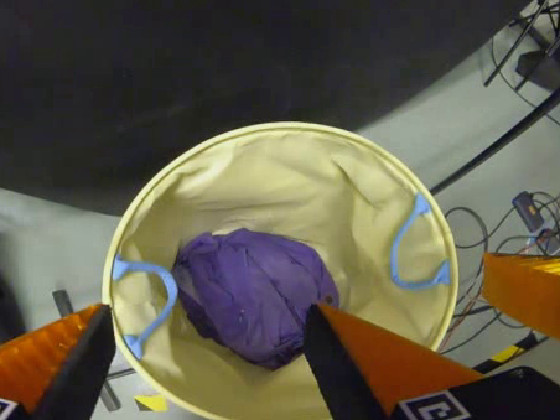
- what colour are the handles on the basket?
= The handles are light blue.
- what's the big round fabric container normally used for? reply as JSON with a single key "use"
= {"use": "holding laundry or other household items"}
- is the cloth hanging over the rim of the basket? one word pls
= No
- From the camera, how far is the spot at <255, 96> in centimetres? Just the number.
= 55.3
